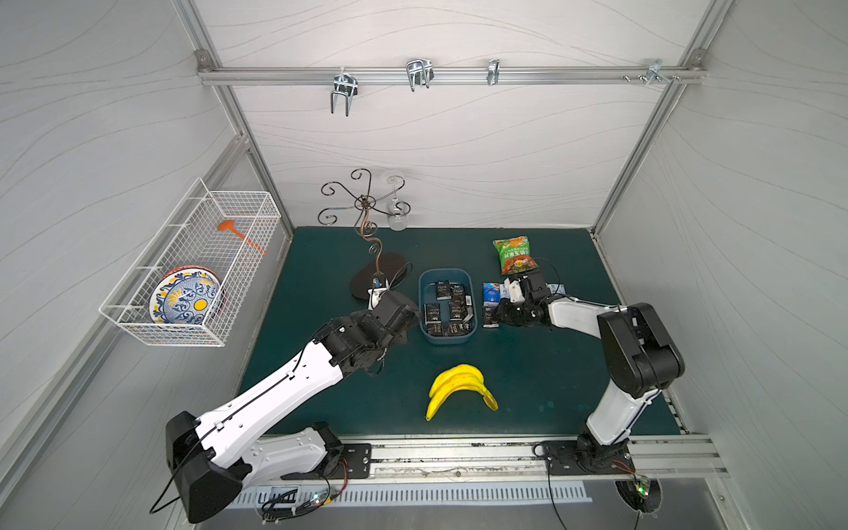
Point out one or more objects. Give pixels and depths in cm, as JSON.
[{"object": "blue yellow patterned plate", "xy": [188, 294], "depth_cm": 63.7}, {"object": "yellow banana bunch", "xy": [463, 376], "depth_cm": 82.1}, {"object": "metal bracket hook", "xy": [655, 71], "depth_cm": 78.1}, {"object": "green snack bag", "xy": [514, 254], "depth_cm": 110.0}, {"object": "orange plastic spoon", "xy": [228, 224], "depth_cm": 81.1}, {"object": "white wire basket", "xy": [191, 280], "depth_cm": 62.9}]
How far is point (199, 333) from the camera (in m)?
0.566
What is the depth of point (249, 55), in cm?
81.2
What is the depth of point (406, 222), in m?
1.015
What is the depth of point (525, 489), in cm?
72.0
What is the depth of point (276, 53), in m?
0.807
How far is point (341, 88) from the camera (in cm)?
79.9
